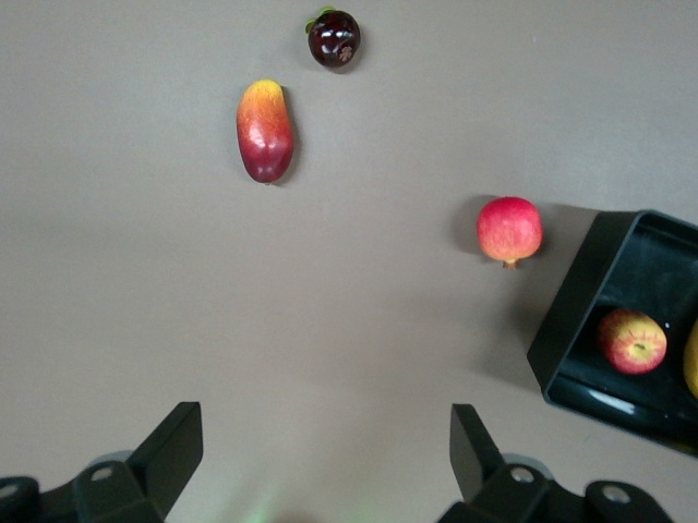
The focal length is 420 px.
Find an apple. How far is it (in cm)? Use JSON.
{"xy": [630, 340], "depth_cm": 49.9}
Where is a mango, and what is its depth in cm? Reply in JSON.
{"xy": [265, 135], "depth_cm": 49.9}
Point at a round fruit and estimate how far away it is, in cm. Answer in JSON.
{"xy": [509, 226], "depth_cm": 47.8}
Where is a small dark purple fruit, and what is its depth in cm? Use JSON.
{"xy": [333, 32], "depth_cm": 47.1}
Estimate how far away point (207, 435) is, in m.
0.663
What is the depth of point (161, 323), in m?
0.629
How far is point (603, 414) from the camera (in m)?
0.567
